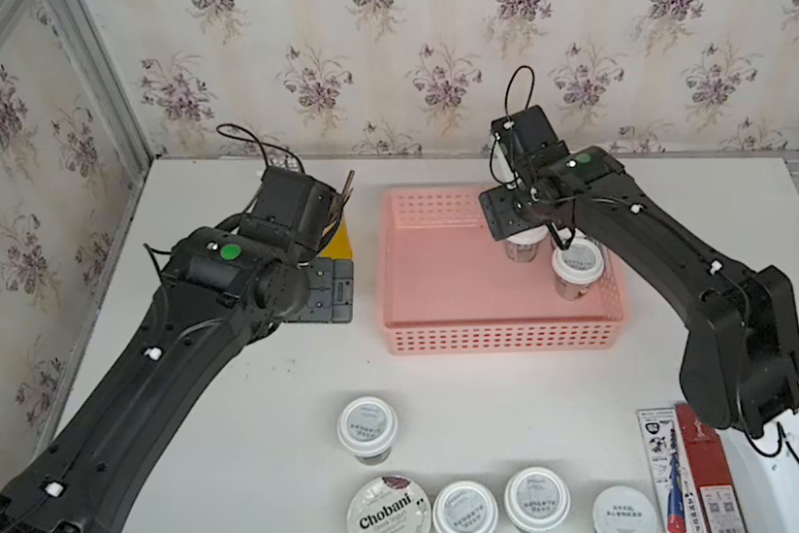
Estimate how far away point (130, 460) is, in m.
0.442
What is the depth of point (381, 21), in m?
1.078
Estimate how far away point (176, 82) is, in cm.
114.2
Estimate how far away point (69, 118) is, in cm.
105.6
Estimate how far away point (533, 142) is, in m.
0.787
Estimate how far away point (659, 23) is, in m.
1.093
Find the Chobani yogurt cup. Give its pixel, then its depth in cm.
(389, 517), 79.9 cm
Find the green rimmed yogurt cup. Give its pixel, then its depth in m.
(624, 519), 0.788 m
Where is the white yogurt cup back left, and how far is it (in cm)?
(367, 428), 84.8 cm
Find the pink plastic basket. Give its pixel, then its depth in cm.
(441, 293), 104.6 cm
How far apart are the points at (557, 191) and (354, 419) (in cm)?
37.1
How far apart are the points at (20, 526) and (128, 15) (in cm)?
84.5
